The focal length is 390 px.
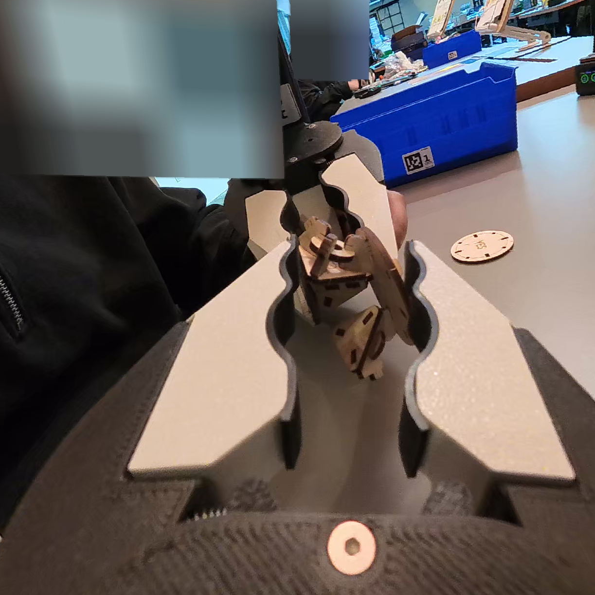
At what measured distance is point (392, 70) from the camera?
206.2 centimetres

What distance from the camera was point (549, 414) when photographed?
6.6 centimetres

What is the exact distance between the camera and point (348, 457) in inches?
8.32

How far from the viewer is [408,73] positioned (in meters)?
1.782

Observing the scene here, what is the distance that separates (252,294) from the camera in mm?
105

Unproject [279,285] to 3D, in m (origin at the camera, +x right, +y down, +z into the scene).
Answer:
(-0.004, -0.004, 0.107)

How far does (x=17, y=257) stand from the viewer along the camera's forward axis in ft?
0.918

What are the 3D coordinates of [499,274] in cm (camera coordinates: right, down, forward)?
(15.8, -1.8, 28.1)

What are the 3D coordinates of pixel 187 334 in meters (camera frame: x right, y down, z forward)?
(-0.024, 0.008, 0.095)

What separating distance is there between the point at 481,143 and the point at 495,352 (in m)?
0.505

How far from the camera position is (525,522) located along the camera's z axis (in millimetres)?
54

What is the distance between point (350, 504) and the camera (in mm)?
189

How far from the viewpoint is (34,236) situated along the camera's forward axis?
0.989 feet
